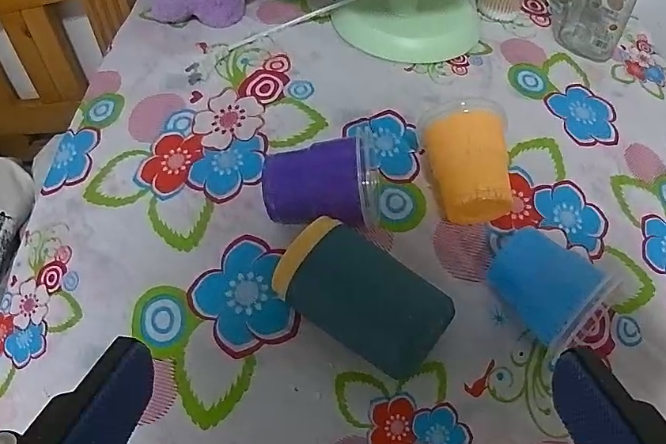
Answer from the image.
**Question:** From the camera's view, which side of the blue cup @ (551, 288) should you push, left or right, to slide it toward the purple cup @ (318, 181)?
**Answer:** right

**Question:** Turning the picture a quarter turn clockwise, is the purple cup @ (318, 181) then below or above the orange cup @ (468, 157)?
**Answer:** above

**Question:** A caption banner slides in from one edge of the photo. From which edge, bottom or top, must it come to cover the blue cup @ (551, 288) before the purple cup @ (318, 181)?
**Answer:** bottom

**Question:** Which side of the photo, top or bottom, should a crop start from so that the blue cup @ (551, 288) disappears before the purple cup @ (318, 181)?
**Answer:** bottom

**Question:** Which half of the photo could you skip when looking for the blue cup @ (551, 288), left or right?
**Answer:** left

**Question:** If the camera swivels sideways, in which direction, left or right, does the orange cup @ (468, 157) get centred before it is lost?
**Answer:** right

